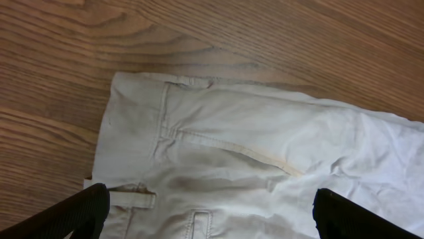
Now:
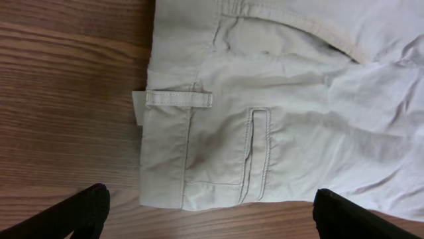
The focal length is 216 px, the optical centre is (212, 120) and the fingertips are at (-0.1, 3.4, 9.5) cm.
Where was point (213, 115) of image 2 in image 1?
[154, 215]
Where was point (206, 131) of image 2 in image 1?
[145, 232]
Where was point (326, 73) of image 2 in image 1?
[270, 177]
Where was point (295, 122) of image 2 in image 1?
[236, 226]
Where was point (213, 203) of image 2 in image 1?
out of view
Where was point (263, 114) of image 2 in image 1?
[204, 217]
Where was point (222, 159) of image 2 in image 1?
out of view
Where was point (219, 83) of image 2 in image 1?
[163, 185]
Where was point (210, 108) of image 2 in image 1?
[151, 209]
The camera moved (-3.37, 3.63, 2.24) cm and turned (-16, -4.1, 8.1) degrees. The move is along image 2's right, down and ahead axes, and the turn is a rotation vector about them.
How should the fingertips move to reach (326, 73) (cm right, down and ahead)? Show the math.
In image 1: (270, 177)
Lens distortion: small
Without the rotation = (270, 177) rotated by (16, 4.1, -8.1) degrees = (288, 106)
Parallax in x = 288 - 326 = -38 px
Pixels from centre = 288 - 212 = 76 px
Depth = (focal length × move right - pixels from centre × move ahead) / parallax = (216 × (-3.37) - 76 × 2.24) / (-38) = (-727.92 - 170.24) / (-38) = -898.16 / (-38) = 23.6 cm
Right of the camera = (x - centre x) × depth / focal length = (326 - 212) × 23.6 / 216 = 12.5 cm
Down from the camera = (y - centre y) × depth / focal length = (73 - 120) × 23.6 / 216 = -5.1 cm
From the fingertips = (right, down, depth) - fingertips = (12.5, -5.1, 23.6) - (-0.1, 3.4, 9.5) = (12.6, -8.5, 14.1) cm
If I closed now, would that point be between the fingertips? no
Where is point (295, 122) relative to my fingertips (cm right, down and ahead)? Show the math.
In image 1: (236, 226)
Lens distortion: small
Without the rotation = (236, 226) rotated by (16, 4.1, -8.1) degrees = (259, 155)
Parallax in x = 259 - 295 = -36 px
Pixels from centre = 259 - 212 = 47 px
Depth = (focal length × move right - pixels from centre × move ahead) / parallax = (216 × (-3.37) - 47 × 2.24) / (-36) = (-727.92 - 105.28) / (-36) = -833.2 / (-36) = 23.1 cm
Right of the camera = (x - centre x) × depth / focal length = (295 - 212) × 23.1 / 216 = 8.9 cm
Down from the camera = (y - centre y) × depth / focal length = (122 - 120) × 23.1 / 216 = 0.2 cm
From the fingertips = (right, down, depth) - fingertips = (8.9, 0.2, 23.1) - (-0.1, 3.4, 9.5) = (9.0, -3.2, 13.6) cm
If I closed now, would that point be between the fingertips? no
